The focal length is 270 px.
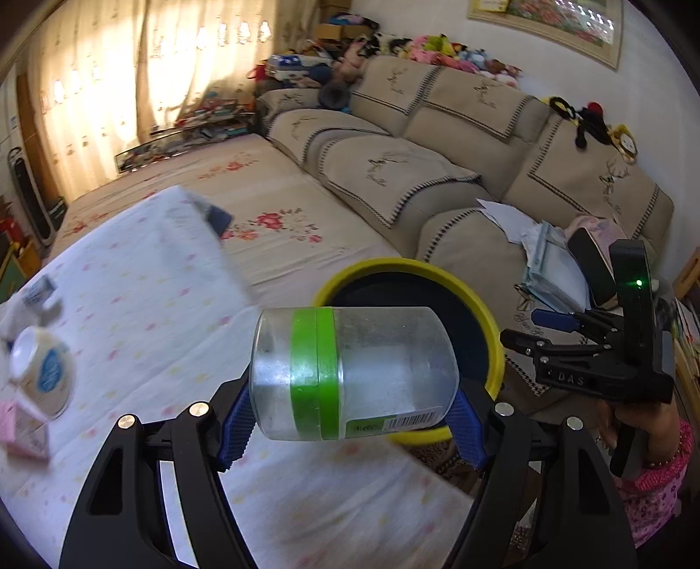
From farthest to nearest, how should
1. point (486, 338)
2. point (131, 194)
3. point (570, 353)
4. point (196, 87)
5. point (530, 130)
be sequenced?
point (196, 87)
point (131, 194)
point (530, 130)
point (486, 338)
point (570, 353)

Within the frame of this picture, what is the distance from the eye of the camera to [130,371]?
16.8 cm

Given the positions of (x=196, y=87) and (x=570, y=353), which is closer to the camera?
(x=570, y=353)

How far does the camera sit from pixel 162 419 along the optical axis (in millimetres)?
152

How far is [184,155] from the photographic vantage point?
167.5 centimetres

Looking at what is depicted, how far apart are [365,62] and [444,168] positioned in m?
1.367

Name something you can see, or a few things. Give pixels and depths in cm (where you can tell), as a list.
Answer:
- yellow-rimmed dark bin (407,269): 35.9 cm
- clear plastic jar (350,372)
- dotted white cloth (145,315): 20.5 cm
- pink carton (22,433)
- beige sofa (438,175): 99.0 cm
- white cup (42,372)

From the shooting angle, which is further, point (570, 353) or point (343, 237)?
point (343, 237)

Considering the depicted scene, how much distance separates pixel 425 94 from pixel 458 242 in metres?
1.143

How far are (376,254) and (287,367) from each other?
1.022m

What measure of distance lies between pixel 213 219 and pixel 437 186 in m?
0.843

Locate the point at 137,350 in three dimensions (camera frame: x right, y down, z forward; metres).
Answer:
(-0.187, 0.055, 0.181)

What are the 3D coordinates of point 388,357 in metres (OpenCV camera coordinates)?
(0.013, 0.022, 0.084)

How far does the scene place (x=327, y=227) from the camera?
1161 millimetres

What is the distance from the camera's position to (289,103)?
1570 millimetres

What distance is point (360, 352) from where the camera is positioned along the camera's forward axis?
0.275ft

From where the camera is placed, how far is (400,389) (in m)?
0.080

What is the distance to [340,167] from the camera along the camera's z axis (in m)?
1.165
